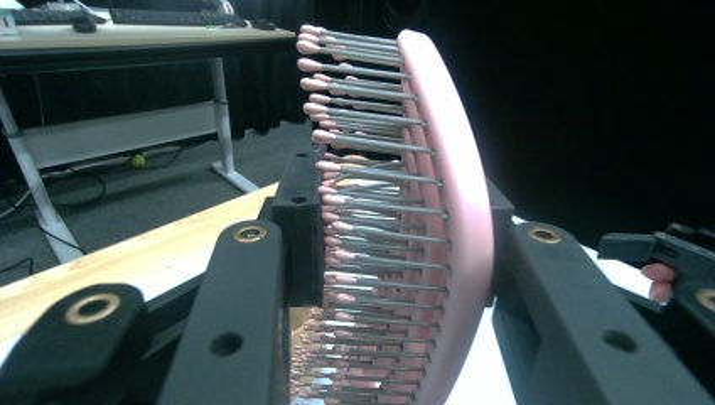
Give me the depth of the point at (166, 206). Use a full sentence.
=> The distance between the lens and the point at (166, 206) is 162 centimeters.
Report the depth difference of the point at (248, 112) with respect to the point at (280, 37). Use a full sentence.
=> The point at (248, 112) sits deeper in the scene than the point at (280, 37), by 104 centimeters.
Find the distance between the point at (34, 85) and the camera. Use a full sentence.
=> Looking through the camera, the point at (34, 85) is about 126 centimeters away.
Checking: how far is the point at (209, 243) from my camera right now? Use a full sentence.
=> Measured from the camera, the point at (209, 243) is 44 centimeters away.
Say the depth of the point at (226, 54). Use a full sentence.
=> Judging by eye, the point at (226, 54) is 111 centimeters from the camera.
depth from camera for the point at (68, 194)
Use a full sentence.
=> In camera coordinates, the point at (68, 194) has a depth of 161 centimeters.
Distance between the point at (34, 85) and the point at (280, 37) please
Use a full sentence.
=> From the point at (34, 85) to the point at (280, 37) it is 88 centimeters.
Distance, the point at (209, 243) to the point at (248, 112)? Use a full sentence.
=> The actual distance between the point at (209, 243) and the point at (248, 112) is close to 197 centimeters.
